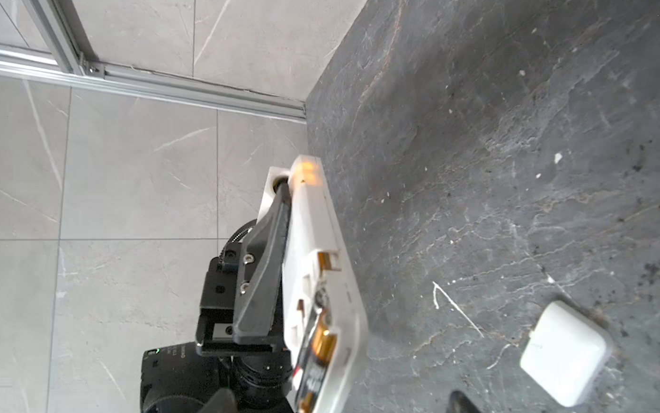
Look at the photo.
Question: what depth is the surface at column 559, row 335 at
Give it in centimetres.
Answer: approximately 19 cm

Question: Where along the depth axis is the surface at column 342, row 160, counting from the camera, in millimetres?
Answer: approximately 523 mm

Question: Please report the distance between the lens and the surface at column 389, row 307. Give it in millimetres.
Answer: approximately 386 mm

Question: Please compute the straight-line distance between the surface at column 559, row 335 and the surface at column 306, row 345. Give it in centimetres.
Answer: approximately 18 cm

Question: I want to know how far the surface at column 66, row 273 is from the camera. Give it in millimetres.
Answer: approximately 547 mm

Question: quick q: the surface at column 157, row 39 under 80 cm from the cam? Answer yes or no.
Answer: yes

